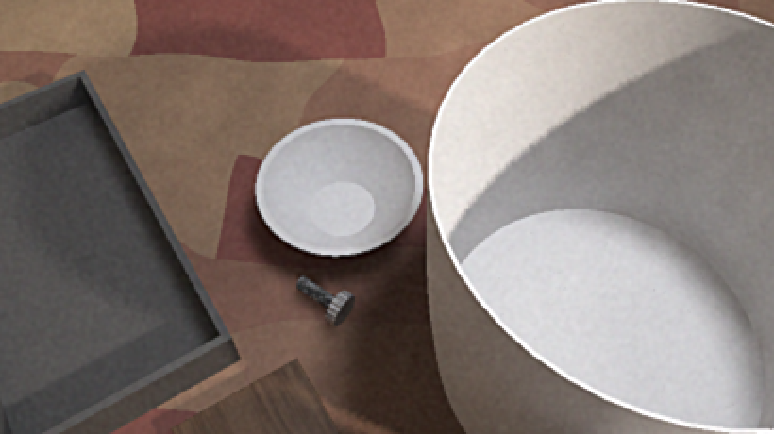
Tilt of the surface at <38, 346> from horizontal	0 degrees
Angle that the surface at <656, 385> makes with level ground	0 degrees
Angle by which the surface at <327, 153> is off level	47 degrees
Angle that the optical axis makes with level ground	57 degrees
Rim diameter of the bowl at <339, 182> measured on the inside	9 cm
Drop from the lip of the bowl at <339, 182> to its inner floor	3 cm
